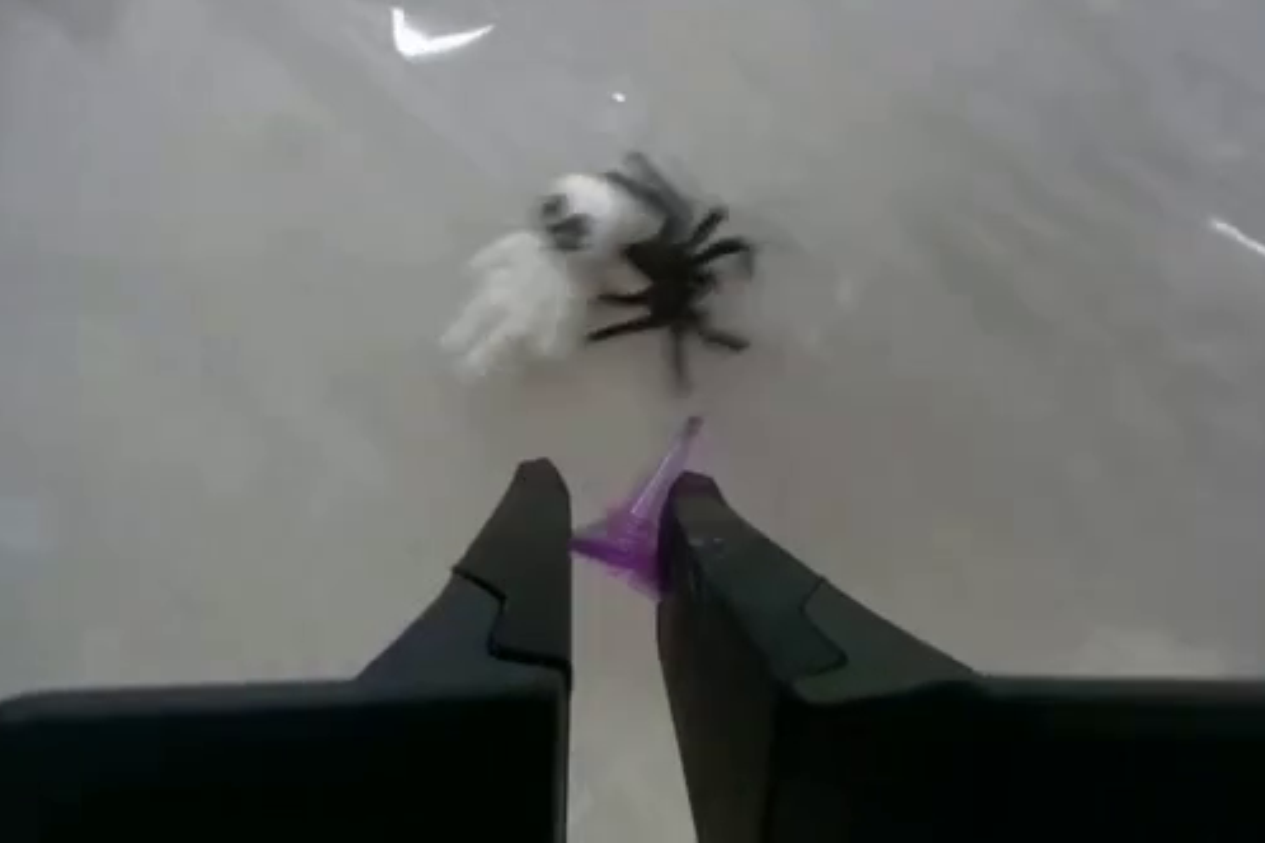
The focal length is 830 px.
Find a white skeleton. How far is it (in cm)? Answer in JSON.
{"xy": [542, 267], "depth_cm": 11.9}
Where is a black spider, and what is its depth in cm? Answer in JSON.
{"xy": [671, 257], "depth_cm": 11.6}
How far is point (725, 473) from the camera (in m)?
0.120
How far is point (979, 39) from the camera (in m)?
0.099
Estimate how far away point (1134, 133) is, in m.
0.093
